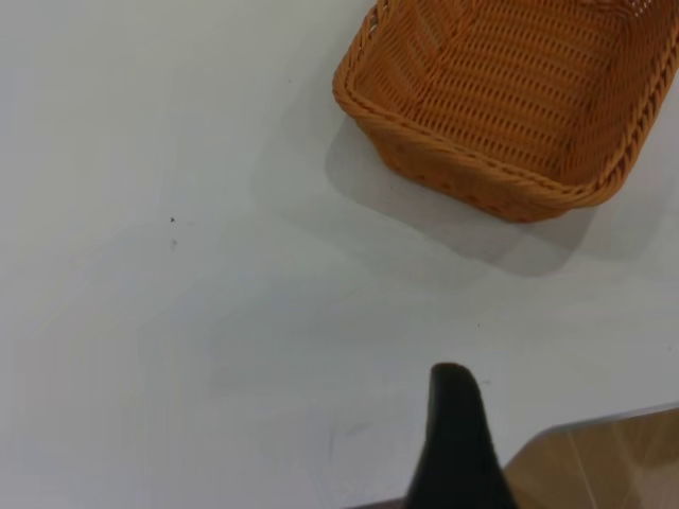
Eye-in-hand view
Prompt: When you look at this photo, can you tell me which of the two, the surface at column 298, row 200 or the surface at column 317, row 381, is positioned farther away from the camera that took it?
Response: The surface at column 298, row 200.

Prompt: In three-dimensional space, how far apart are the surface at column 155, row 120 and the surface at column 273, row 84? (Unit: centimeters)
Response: Roughly 10.2 centimeters.

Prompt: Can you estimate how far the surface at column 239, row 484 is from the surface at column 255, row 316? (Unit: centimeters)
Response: Roughly 11.2 centimeters.

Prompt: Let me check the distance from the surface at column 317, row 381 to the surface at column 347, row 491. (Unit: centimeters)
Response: Roughly 7.2 centimeters.

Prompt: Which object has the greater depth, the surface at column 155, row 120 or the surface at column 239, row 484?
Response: The surface at column 155, row 120.

